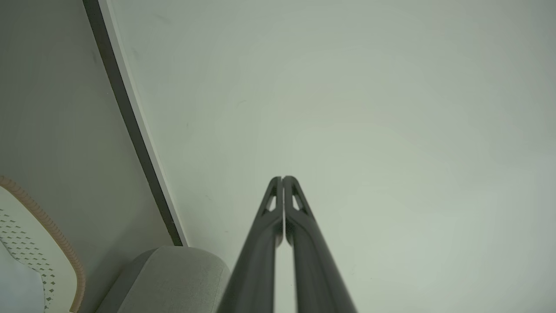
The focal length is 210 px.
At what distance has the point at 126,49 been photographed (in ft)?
1.809

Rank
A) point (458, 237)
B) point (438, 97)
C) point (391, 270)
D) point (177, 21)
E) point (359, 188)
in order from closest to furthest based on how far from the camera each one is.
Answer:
point (177, 21) → point (438, 97) → point (359, 188) → point (458, 237) → point (391, 270)

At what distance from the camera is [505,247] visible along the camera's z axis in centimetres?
91.2

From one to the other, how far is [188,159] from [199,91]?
0.243 meters

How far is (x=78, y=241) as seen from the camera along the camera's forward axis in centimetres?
49.9

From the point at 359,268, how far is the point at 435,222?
401 mm

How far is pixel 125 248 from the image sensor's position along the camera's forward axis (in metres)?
0.661

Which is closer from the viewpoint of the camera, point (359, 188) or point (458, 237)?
point (359, 188)

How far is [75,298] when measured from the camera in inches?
13.98

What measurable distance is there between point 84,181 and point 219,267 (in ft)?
1.433

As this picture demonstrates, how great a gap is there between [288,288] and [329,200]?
0.564 m

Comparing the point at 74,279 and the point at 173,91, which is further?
the point at 173,91

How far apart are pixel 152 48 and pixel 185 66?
3.71 inches

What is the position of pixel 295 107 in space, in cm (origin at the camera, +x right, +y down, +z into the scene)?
(4.9, -17.2, 62.4)

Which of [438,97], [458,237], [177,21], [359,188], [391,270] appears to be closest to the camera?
[177,21]

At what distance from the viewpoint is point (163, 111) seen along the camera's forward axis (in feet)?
2.101

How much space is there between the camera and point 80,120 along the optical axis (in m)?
0.503

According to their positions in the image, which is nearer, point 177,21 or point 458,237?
point 177,21

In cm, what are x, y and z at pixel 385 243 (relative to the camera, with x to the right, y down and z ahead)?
(46.6, 33.9, 91.5)

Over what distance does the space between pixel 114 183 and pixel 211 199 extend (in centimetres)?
31.2

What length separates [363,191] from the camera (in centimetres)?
77.8

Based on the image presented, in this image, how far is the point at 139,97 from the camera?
619mm

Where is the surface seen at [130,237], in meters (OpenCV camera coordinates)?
(-0.491, 0.237, 0.684)
